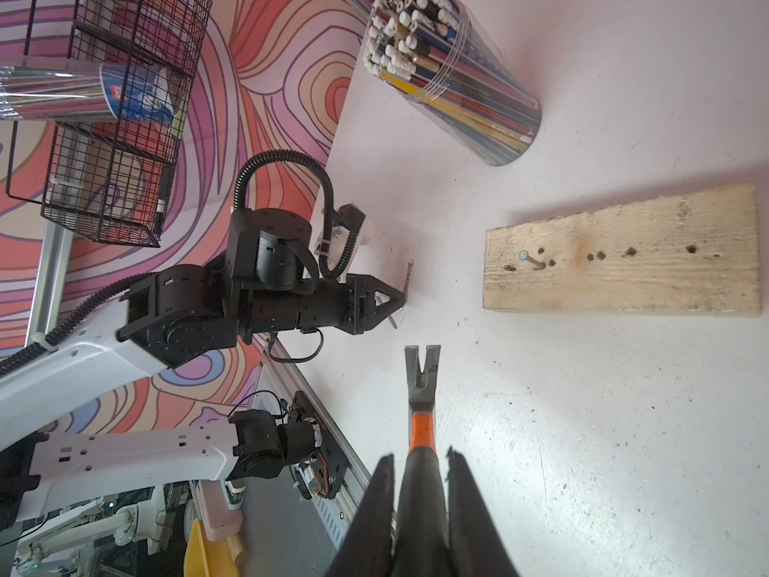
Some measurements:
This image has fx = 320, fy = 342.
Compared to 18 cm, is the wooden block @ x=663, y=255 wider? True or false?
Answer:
False.
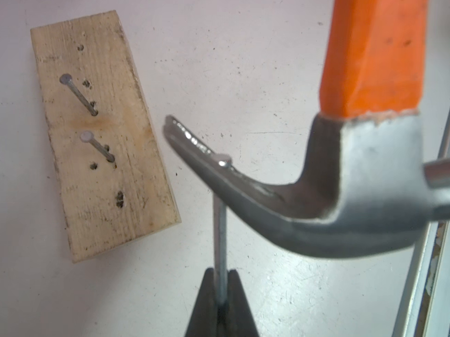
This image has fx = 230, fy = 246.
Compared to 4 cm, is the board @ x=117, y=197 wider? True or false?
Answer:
True.
